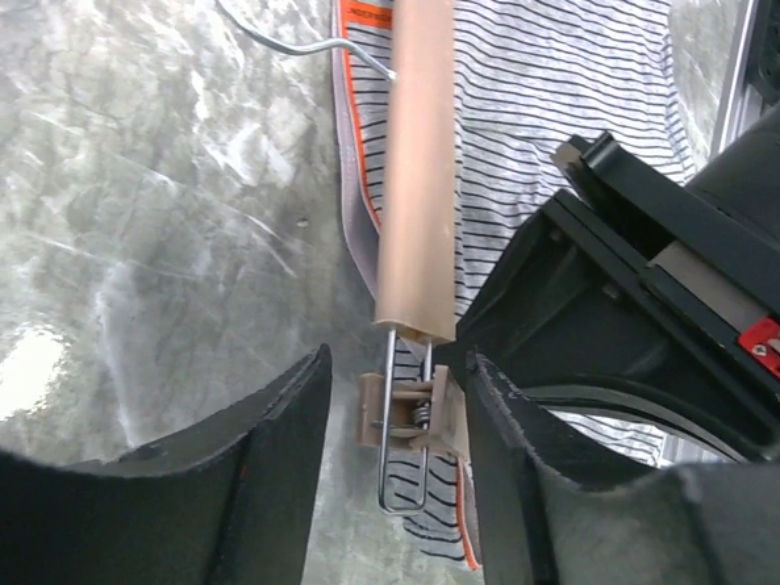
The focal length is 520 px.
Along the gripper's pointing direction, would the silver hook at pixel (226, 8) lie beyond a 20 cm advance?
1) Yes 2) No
2
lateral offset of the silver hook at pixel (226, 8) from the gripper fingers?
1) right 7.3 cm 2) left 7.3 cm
2
